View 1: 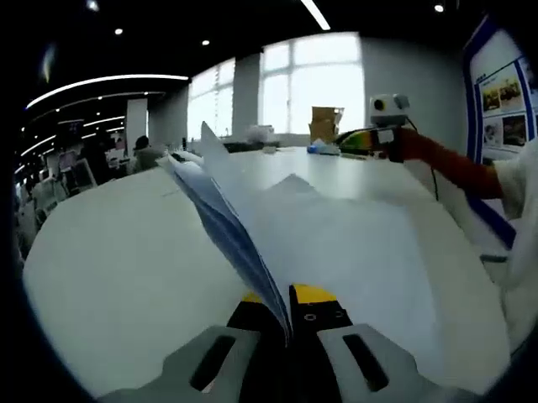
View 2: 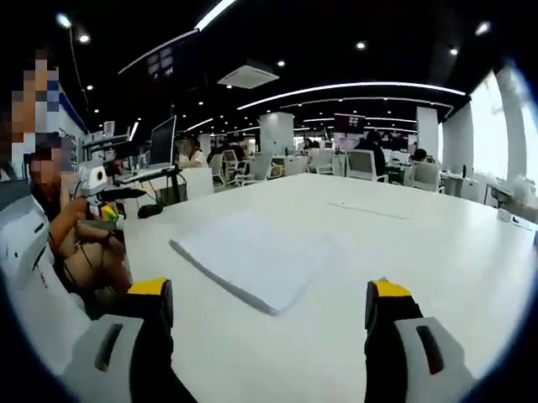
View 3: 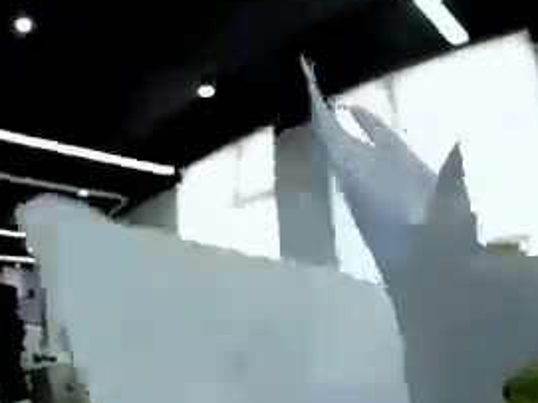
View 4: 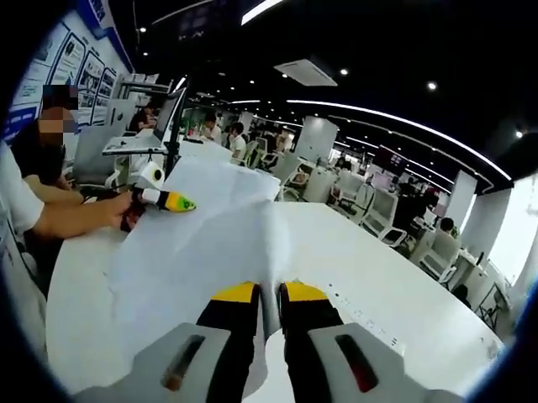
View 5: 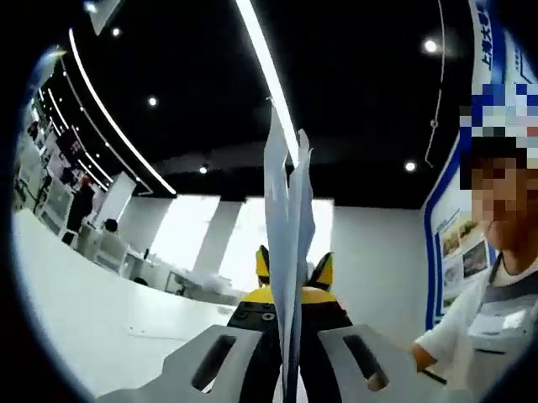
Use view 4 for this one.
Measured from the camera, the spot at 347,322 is 27.9 cm away.
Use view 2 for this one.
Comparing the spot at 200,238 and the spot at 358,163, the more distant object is the spot at 358,163.
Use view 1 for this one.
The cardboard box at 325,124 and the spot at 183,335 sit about 177.4 cm from each other.
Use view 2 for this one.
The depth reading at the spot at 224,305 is 19.4 cm.
